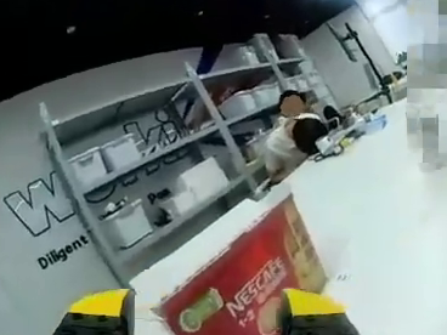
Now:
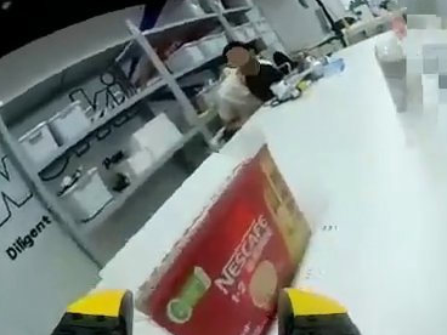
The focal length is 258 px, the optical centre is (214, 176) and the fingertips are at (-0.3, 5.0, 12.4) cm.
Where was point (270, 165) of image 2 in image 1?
[293, 214]
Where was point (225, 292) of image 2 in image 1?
[234, 316]
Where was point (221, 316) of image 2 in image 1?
out of view
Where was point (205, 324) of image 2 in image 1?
out of view
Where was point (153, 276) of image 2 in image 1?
[174, 291]
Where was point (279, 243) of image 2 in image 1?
[293, 283]
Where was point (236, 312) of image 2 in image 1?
out of view
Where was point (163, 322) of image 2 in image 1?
[175, 327]
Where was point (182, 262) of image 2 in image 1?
[200, 282]
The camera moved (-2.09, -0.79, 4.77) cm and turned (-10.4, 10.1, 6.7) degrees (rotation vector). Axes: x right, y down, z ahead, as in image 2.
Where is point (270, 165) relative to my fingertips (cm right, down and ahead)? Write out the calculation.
In image 1: (293, 214)
Lens distortion: too large to triangulate
Depth by eye ≈ 31.9 cm
Right of the camera = (x - centre x) × depth / focal length = (270 - 214) × 31.9 / 258 = 6.9 cm
Down from the camera = (y - centre y) × depth / focal length = (165 - 176) × 31.9 / 258 = -1.4 cm
From the fingertips = (right, down, depth) - fingertips = (6.9, -1.4, 31.9) - (-0.3, 5.0, 12.4) = (7.2, -6.4, 19.5) cm
If I closed now, would that point be between the fingertips? no
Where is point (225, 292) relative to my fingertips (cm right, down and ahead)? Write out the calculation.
In image 1: (234, 316)
Lens distortion: too large to triangulate
Depth by eye ≈ 23.6 cm
Right of the camera ≈ 1.1 cm
Down from the camera ≈ 11.5 cm
From the fingertips = (right, down, depth) - fingertips = (1.1, 11.5, 23.6) - (-0.3, 5.0, 12.4) = (1.4, 6.5, 11.2) cm
If I closed now, would that point be between the fingertips? no
